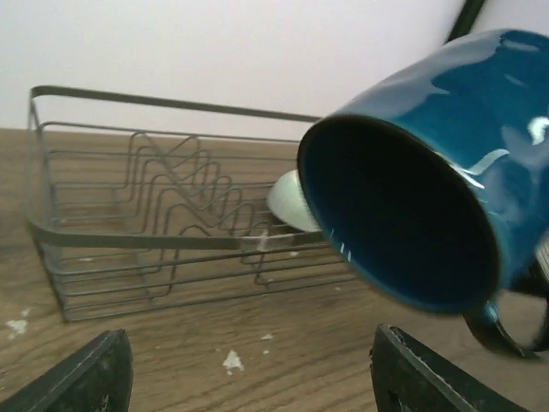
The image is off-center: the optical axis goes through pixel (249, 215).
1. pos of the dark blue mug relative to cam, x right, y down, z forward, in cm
(7.8, -1.8, 16.3)
